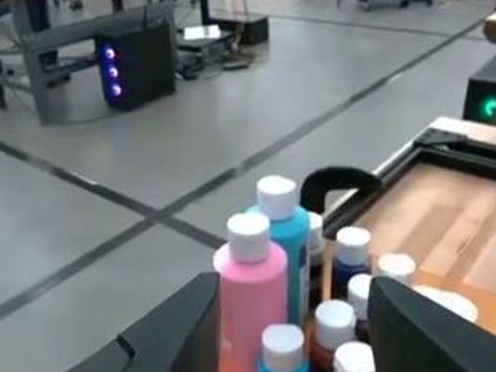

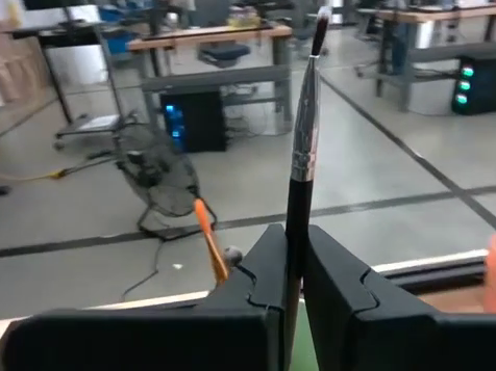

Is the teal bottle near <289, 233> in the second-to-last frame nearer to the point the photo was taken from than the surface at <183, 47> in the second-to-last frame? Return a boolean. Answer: true
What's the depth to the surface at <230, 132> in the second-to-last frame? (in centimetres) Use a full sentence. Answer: The camera is separated from the surface at <230, 132> in the second-to-last frame by 296 cm.
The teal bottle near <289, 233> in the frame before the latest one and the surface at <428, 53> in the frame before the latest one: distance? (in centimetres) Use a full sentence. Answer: A string stretched from the teal bottle near <289, 233> in the frame before the latest one to the surface at <428, 53> in the frame before the latest one would measure 398 cm.
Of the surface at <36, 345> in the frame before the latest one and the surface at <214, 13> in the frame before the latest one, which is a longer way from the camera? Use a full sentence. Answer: When the surface at <36, 345> in the frame before the latest one and the surface at <214, 13> in the frame before the latest one are compared by camera distance, the farther is the surface at <214, 13> in the frame before the latest one.
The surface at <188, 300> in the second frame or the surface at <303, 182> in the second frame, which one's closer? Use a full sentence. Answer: Of the surface at <303, 182> in the second frame and the surface at <188, 300> in the second frame, the one in front from the camera's view is the surface at <303, 182> in the second frame.
